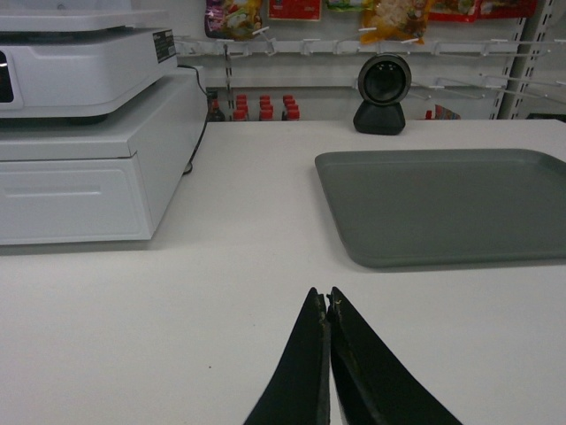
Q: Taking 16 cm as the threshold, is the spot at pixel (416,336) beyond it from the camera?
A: Yep
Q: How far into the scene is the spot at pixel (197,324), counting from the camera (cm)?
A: Somewhere near 26.8 cm.
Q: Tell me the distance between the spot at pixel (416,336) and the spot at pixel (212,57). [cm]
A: Around 108.2 cm, point to point.
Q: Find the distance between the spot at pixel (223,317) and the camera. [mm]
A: Roughly 274 mm from the viewpoint.
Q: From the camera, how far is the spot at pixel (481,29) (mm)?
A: Looks like 1094 mm.
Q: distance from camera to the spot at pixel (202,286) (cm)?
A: The depth is 30.5 cm.
